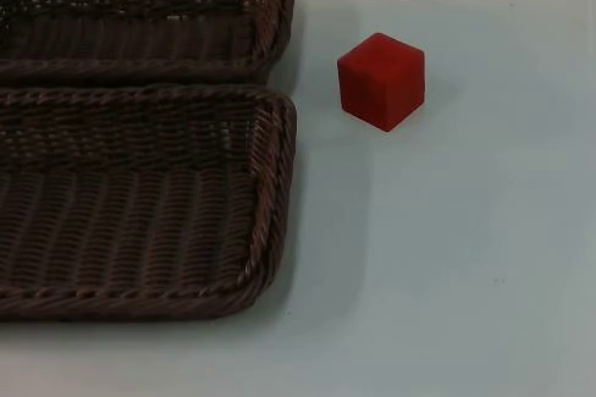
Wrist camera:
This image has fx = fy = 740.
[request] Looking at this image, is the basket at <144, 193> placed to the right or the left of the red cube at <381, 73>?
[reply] Left
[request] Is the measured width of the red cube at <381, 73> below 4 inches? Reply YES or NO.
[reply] YES
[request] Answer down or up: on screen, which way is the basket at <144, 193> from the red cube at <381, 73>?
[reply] Down
